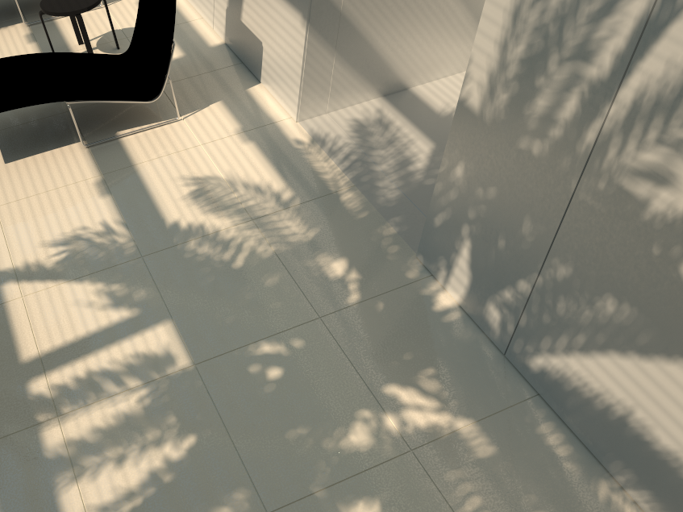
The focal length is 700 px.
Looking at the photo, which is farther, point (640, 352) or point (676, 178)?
point (640, 352)

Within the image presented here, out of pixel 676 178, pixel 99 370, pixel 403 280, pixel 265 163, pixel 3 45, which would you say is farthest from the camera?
pixel 3 45

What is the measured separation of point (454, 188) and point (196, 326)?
1.76 m

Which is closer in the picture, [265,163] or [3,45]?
[265,163]

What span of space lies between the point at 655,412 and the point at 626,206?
92cm

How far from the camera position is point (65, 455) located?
11.9ft

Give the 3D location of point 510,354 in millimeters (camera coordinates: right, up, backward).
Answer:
(965, -555, -3996)

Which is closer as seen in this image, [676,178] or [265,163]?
[676,178]

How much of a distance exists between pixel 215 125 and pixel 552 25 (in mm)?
3346

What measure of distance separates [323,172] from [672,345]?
3.15 m

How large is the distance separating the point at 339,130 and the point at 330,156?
15.2 inches

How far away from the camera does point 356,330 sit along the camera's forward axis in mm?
4273

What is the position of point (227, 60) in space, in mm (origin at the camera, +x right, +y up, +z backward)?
(-1067, 1779, -7073)

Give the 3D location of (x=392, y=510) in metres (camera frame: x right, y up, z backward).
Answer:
(0.25, -1.24, -3.29)

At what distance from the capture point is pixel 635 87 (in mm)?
3139

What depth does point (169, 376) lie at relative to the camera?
4042mm

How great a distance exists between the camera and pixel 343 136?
5959 millimetres

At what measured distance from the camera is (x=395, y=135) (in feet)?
19.5

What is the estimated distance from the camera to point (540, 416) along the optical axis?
3706mm

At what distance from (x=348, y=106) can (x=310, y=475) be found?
145 inches

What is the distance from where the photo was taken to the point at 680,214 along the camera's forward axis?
9.75 ft

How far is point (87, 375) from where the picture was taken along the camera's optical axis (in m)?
4.08

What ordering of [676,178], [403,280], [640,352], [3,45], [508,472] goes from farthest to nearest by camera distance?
[3,45]
[403,280]
[508,472]
[640,352]
[676,178]
